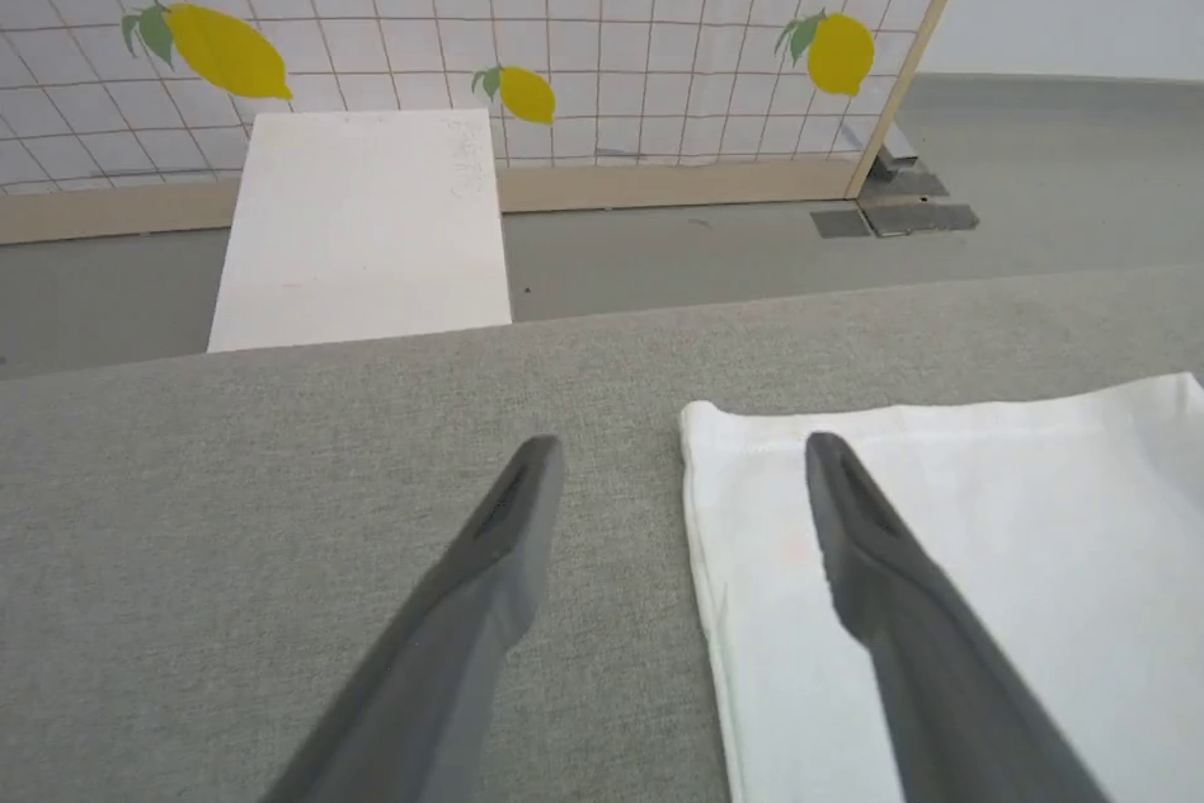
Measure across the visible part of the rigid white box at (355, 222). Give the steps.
Physical span ≈ 21.9 cm
Edge pixels: (230, 233), (499, 211)
Apparent span = √((499 - 230)² + (233 - 211)²) = 270 px
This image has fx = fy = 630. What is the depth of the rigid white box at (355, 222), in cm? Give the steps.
Distance = focal length · physical span / apparent span = 630 · 21.9 / 270 = 51.1 cm
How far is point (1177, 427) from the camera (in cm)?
21.9
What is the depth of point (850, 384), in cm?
23.4
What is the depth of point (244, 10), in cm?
50.2
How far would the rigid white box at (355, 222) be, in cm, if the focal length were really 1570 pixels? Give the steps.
Distance = focal length · physical span / apparent span = 1570 · 21.9 / 270 = 127.3 cm
